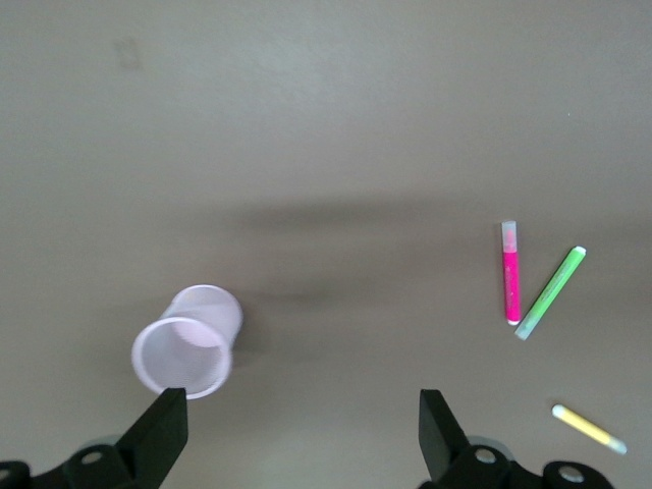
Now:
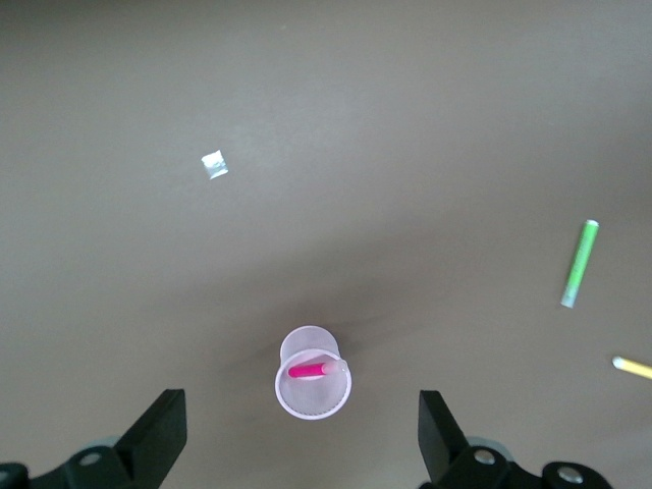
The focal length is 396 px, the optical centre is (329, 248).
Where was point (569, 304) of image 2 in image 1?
[523, 335]
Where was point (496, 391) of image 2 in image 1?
[413, 409]
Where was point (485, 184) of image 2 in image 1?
[465, 170]
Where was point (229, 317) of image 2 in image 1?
[116, 252]
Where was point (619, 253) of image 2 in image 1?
[600, 292]
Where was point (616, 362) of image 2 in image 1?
[556, 410]
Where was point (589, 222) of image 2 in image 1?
[577, 248]
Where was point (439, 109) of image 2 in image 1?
[433, 58]
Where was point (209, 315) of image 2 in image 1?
[92, 244]
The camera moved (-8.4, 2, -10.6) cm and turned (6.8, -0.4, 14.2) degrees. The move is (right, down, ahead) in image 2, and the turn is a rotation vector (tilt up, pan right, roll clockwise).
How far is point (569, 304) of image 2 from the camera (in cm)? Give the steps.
Match in image 1: (523, 335)
Lens distortion: small
Corrected for the turn = (523, 335) rotated by (-6.8, 0.4, -14.2) degrees = (553, 333)
Disparity in y = 333 − 304 = 29 px
Pixels from centre = 333 − 248 = 85 px
Depth = (focal length × move down − pixels from centre × move ahead) / disparity = (396 × 2 − 85 × (-10.6)) / 29 = (792 − (-901)) / 29 = 1693 / 29 = 58.4 cm
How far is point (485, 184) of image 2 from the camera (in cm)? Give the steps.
Match in image 1: (465, 170)
Lens distortion: small
Corrected for the turn = (465, 170) rotated by (-6.8, 0.4, -14.2) degrees = (448, 187)
Disparity in x = 448 − 485 = -37 px
Pixels from centre = 448 − 329 = 119 px
Depth = (focal length × move right − pixels from centre × move ahead) / disparity = (396 × (-8.4) − 119 × (-10.6)) / (-37) = (-3326.4 − (-1261.4)) / (-37) = -2065 / (-37) = 55.8 cm
